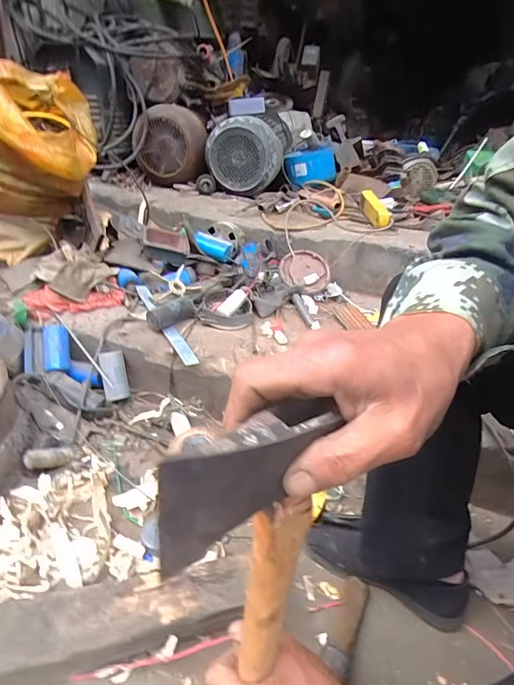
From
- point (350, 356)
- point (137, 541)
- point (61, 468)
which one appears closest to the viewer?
point (350, 356)

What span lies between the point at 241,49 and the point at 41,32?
3.118 feet

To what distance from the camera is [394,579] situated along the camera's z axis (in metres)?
0.582

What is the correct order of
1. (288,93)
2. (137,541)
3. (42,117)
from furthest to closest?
(288,93), (42,117), (137,541)

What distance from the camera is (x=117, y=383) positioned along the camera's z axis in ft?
2.883

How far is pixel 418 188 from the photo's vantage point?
1.615 metres

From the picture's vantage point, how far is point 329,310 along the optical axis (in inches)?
44.21

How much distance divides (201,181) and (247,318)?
2.486 feet

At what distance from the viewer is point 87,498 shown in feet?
2.397

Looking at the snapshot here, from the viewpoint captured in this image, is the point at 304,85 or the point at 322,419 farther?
the point at 304,85

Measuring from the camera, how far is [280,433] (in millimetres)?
199

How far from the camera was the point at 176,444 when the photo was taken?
75.3 cm

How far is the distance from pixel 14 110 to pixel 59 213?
0.282 metres

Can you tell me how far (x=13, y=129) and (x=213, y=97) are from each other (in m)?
0.917

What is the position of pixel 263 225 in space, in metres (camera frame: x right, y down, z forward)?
(0.020, -0.375, 1.313)

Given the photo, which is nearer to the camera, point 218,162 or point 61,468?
point 61,468

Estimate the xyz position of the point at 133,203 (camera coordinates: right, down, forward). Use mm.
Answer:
(-437, -491, 1440)

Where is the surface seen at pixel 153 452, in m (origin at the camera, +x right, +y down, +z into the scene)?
(-0.211, 0.224, 0.834)

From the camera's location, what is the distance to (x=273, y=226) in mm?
1312

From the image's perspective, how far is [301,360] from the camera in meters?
0.206

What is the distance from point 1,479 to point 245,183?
1189mm

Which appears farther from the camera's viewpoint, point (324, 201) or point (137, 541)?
point (324, 201)
